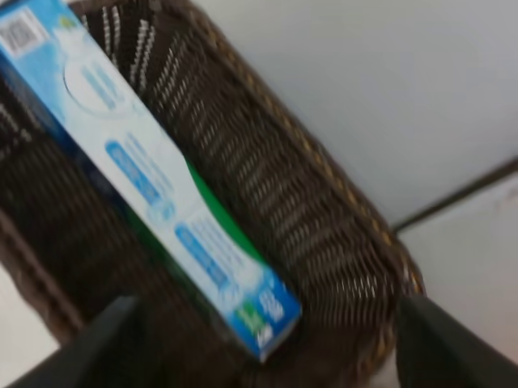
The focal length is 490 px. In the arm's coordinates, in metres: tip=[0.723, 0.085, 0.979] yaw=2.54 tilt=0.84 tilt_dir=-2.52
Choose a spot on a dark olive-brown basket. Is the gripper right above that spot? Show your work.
Dark olive-brown basket: at (73, 256)
Going straight down, the gripper lands at: (161, 361)
Gap right in the image: about -0.049 m
Gap up in the image: about 0.072 m
Image right, in the arm's axes = (cos(yaw), sin(yaw)) = (cos(2.54), sin(2.54)) = (-0.824, 0.566)
Image up, in the arm's axes = (-sin(yaw), cos(yaw)) = (-0.566, -0.824)
Move = gap right * image right + gap up * image up = -0.049 * (-0.824, 0.566) + 0.072 * (-0.566, -0.824) = (0.000, -0.087) m
Goal = tip + move = (0.723, 0.085) + (0.000, -0.087) = (0.723, -0.002) m
Distance to move = sqrt(0.000^2 + (-0.087)^2) = 0.087 m
Lined up (within 0.02 m)? 0.087 >= 0.02, so no
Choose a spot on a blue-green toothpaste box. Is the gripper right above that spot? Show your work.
Blue-green toothpaste box: at (54, 66)
Going straight down, the gripper lands at: (161, 361)
Gap right in the image: about -0.069 m
Gap up in the image: about 0.136 m
Image right, in the arm's axes = (cos(yaw), sin(yaw)) = (cos(2.54), sin(2.54)) = (-0.824, 0.566)
Image up, in the arm's axes = (-sin(yaw), cos(yaw)) = (-0.566, -0.824)
Move = gap right * image right + gap up * image up = -0.069 * (-0.824, 0.566) + 0.136 * (-0.566, -0.824) = (-0.020, -0.151) m
Goal = tip + move = (0.723, 0.085) + (-0.020, -0.151) = (0.703, -0.066) m
Distance to move = sqrt((-0.020)^2 + (-0.151)^2) = 0.152 m
Lined up (within 0.02 m)? 0.152 >= 0.02, so no
